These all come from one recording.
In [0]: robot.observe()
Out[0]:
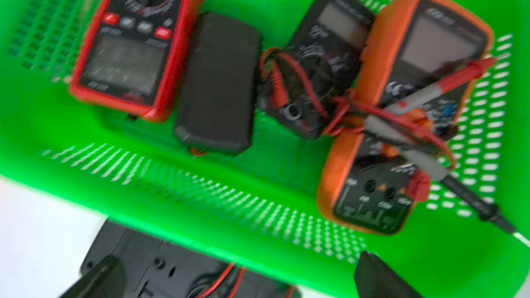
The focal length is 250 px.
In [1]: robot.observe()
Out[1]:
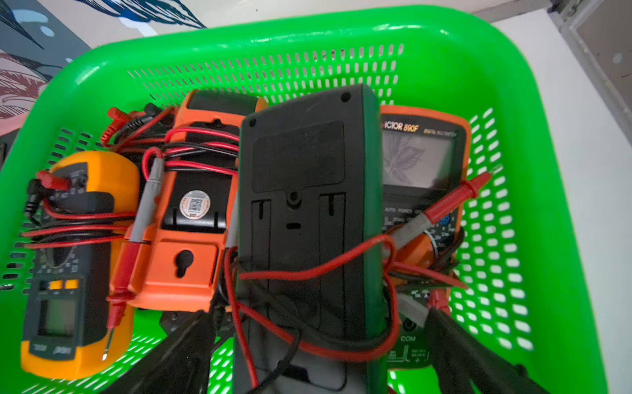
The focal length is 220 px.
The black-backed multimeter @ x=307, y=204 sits 49mm from the gripper's fingertips.
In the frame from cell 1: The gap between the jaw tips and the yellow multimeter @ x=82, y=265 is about 161mm.
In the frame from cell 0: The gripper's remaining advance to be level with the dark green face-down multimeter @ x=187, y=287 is 64mm.
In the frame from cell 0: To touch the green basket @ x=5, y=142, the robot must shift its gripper 148mm left, 7mm up and 73mm forward.
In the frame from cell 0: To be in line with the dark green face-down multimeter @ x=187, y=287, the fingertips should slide 41mm left.
